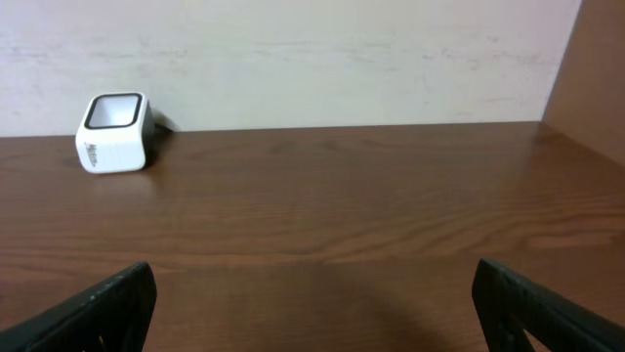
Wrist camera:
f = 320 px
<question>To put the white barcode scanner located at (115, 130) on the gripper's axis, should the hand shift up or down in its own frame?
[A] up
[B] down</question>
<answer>[B] down</answer>
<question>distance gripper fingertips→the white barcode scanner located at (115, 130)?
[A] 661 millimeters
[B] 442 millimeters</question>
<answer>[B] 442 millimeters</answer>
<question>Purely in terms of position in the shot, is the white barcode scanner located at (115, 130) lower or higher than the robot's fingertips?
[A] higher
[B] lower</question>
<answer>[A] higher</answer>
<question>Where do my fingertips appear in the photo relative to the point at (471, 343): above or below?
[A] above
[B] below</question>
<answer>[A] above</answer>
